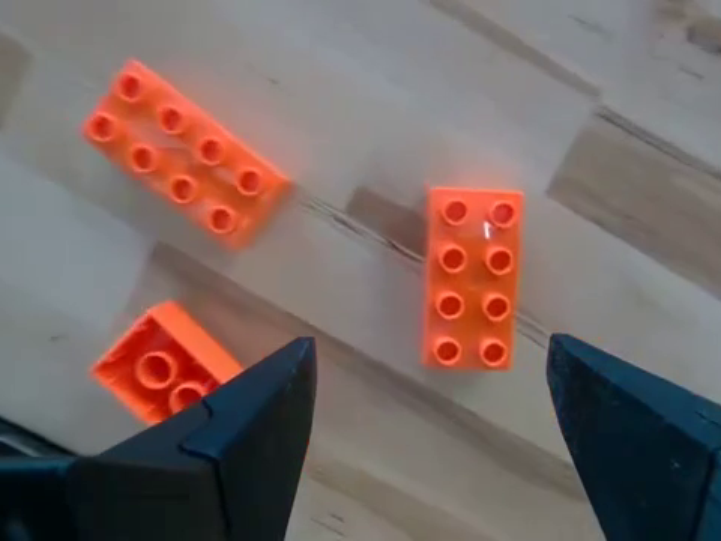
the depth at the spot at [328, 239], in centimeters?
It's roughly 19 cm from the lens.
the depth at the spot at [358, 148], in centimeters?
It's roughly 18 cm from the lens.
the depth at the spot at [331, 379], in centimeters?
It's roughly 19 cm from the lens.
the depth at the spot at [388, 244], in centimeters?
It's roughly 18 cm from the lens.
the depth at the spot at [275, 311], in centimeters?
It's roughly 19 cm from the lens.
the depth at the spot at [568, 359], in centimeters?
It's roughly 9 cm from the lens.
